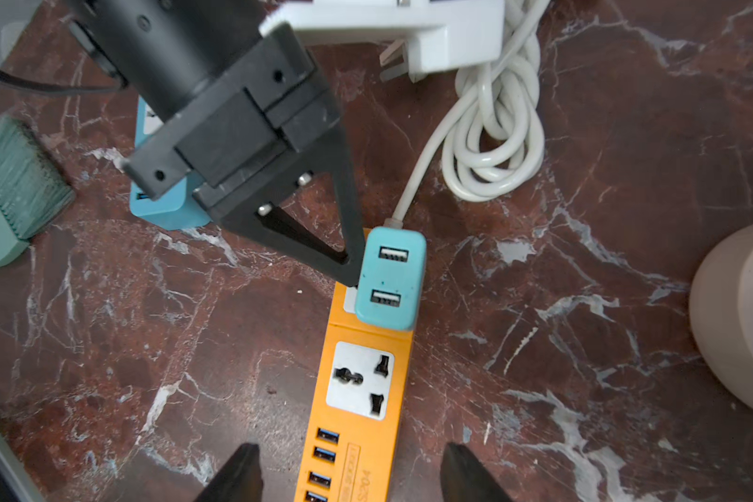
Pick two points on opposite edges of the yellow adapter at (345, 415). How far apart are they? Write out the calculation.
Real span ≈ 4.8 cm
Endpoints: (311, 410), (398, 425)
Span in the image = √((398 - 311)² + (425 - 410)²) = 88 px
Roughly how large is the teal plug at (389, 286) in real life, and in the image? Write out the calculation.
Real span ≈ 4.0 cm
Endpoints: (382, 327), (400, 229)
Span in the image = √((400 - 382)² + (327 - 229)²) = 100 px
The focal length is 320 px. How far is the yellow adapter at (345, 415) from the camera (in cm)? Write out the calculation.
Distance from the camera = focal length · real span / span in the image = 320 · 4.8 / 88 = 17.5 cm
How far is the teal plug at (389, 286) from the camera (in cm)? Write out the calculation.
Distance from the camera = focal length · real span / span in the image = 320 · 4.0 / 100 = 12.8 cm
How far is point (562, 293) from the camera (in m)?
0.19
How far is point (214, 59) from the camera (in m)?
0.10
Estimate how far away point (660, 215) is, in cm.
18.1
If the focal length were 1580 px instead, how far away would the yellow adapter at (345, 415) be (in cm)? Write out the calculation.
Distance from the camera = focal length · real span / span in the image = 1580 · 4.8 / 88 = 86.2 cm
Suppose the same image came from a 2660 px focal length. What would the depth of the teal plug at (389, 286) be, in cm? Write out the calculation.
Distance from the camera = focal length · real span / span in the image = 2660 · 4.0 / 100 = 106.4 cm
